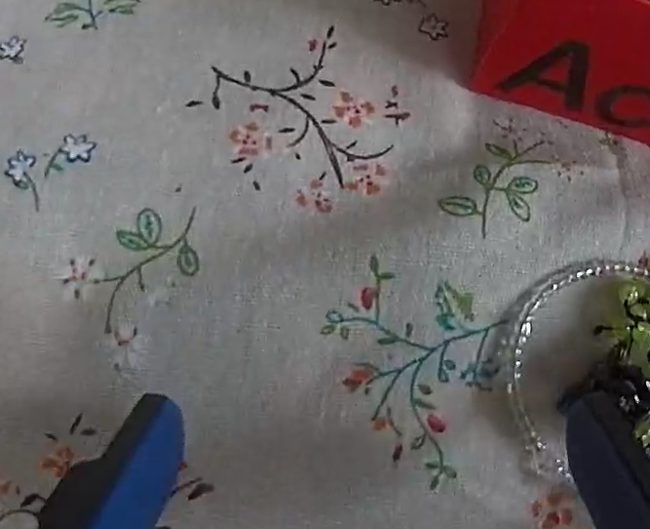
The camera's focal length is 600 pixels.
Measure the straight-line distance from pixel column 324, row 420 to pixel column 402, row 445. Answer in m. 0.019
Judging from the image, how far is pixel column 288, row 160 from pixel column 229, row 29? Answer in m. 0.044
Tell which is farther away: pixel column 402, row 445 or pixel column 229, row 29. pixel column 229, row 29
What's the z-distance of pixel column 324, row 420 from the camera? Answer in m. 0.133
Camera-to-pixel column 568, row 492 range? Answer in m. 0.134
